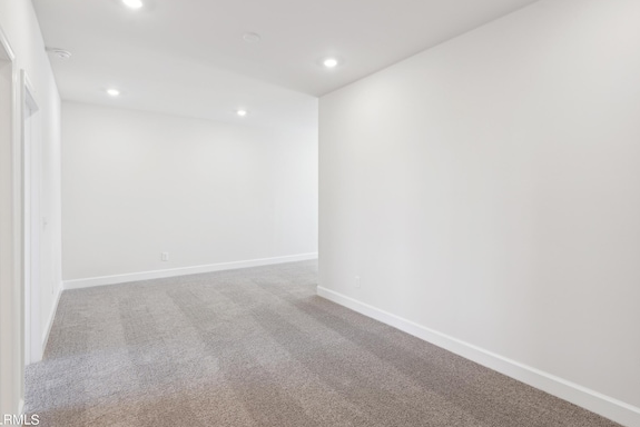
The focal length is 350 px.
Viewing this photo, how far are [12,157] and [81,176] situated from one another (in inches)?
147

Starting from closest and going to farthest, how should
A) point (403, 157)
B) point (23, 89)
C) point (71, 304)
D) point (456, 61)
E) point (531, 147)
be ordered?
point (23, 89) < point (531, 147) < point (456, 61) < point (403, 157) < point (71, 304)

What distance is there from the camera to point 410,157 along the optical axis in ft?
11.1

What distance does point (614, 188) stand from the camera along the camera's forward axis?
213cm

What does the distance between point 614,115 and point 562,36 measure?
623mm

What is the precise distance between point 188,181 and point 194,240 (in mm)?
1013

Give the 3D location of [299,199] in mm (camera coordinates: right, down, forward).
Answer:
(-421, -292, 7222)

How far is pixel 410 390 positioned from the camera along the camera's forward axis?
243 centimetres

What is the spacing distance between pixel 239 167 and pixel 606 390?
5615 millimetres

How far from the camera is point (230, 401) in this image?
227cm

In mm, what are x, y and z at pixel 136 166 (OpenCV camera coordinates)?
(-2888, -745, 5377)

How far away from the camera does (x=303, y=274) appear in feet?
19.6

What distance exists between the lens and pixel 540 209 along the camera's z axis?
2453 mm

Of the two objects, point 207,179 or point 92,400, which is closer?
point 92,400

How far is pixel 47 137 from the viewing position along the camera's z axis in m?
3.25

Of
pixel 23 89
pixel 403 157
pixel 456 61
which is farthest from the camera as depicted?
pixel 403 157

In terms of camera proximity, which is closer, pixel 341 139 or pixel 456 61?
pixel 456 61

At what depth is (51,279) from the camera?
3.64m

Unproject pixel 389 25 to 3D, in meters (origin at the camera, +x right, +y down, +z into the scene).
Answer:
(0.53, -1.46, 2.69)

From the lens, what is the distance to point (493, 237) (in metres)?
2.73

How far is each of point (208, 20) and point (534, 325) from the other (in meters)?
3.22

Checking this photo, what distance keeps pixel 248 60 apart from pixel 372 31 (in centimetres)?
124

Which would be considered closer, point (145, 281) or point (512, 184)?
point (512, 184)
